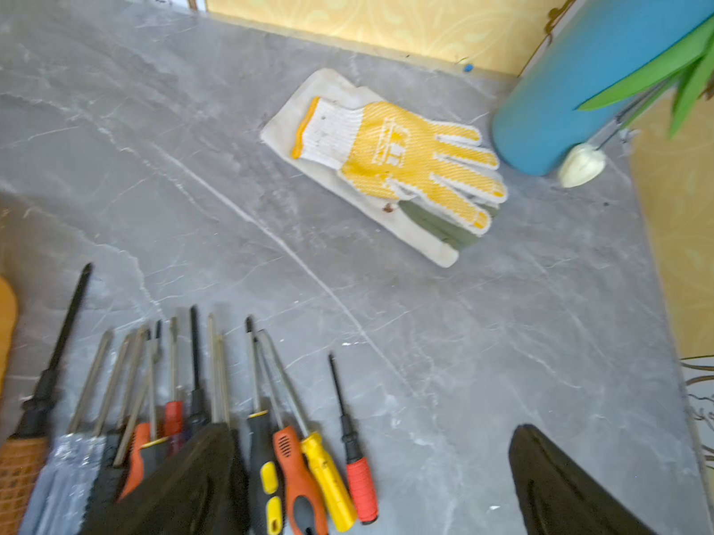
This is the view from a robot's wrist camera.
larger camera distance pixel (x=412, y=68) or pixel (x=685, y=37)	Pixel (x=412, y=68).
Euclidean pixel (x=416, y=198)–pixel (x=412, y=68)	19 centimetres.
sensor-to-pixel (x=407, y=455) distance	27 centimetres.
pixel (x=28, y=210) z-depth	27 centimetres.
